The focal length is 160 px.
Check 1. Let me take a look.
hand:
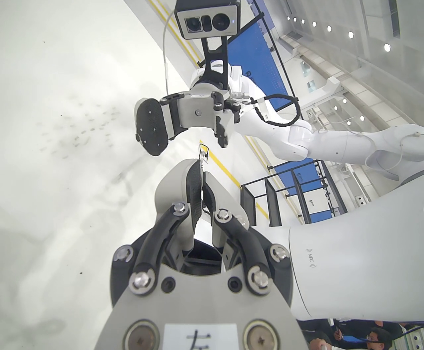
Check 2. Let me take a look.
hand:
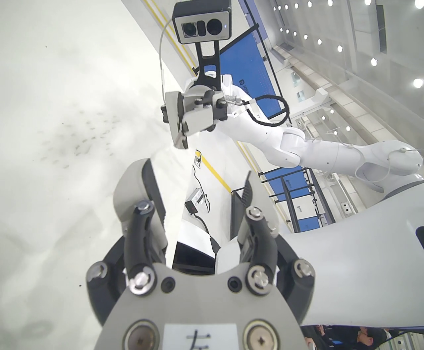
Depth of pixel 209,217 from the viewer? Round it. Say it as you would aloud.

One hundred sixty-seven centimetres.

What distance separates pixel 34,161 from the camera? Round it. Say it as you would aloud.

Seventeen centimetres.

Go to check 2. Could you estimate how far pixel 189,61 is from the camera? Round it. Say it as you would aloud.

Two hundred fifty-eight centimetres.

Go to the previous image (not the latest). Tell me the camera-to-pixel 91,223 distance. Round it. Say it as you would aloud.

Twenty centimetres.

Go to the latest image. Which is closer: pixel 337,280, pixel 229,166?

Pixel 337,280.

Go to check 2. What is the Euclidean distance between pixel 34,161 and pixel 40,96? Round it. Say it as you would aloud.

Nine centimetres.

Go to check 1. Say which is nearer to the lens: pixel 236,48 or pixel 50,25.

Pixel 50,25.

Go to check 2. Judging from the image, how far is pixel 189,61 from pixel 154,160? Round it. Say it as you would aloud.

Two hundred ninety-one centimetres.

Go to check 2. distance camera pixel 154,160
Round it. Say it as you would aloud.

Thirty-four centimetres.

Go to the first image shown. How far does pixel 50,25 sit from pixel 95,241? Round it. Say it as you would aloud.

Thirty-four centimetres.

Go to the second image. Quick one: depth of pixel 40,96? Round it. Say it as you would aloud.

Nineteen centimetres.

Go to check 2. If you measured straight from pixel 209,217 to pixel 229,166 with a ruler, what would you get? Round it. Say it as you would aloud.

One hundred twenty-five centimetres.

